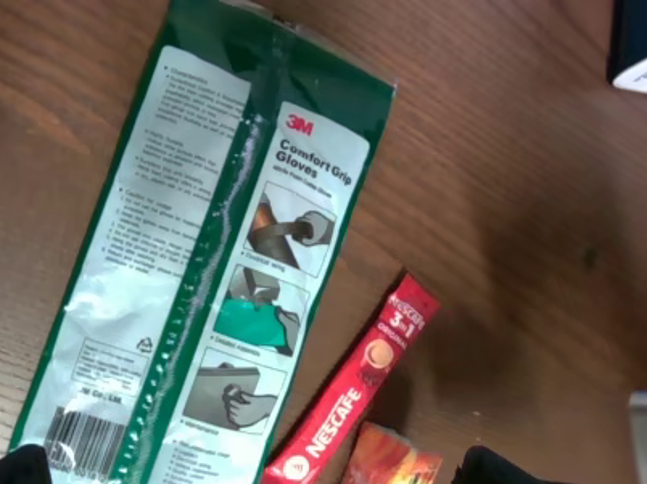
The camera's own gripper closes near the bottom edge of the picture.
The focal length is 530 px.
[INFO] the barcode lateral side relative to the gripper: Left.
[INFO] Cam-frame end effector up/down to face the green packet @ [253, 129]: Up.
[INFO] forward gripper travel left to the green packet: 22.0 centimeters.
